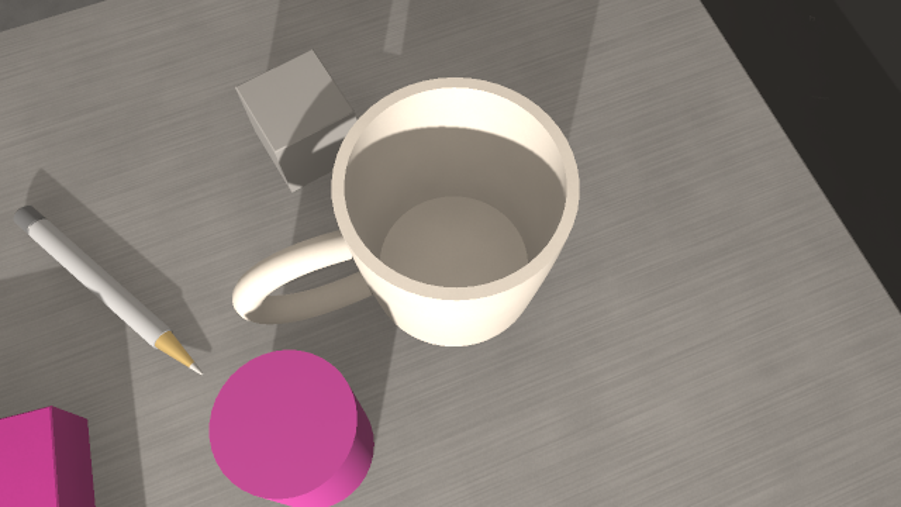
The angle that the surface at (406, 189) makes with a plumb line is 5°.
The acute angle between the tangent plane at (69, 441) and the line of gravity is 0°.
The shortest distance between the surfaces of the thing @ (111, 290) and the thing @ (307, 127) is 7.1cm.
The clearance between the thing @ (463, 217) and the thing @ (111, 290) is 3.6cm.
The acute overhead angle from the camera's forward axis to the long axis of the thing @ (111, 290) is 51°.
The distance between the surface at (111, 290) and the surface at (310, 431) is 11.5cm.
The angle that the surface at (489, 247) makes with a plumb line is 90°.
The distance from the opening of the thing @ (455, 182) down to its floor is 7.0cm.
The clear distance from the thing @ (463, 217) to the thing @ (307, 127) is 2.6cm.
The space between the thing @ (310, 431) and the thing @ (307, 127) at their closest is 8.1cm.
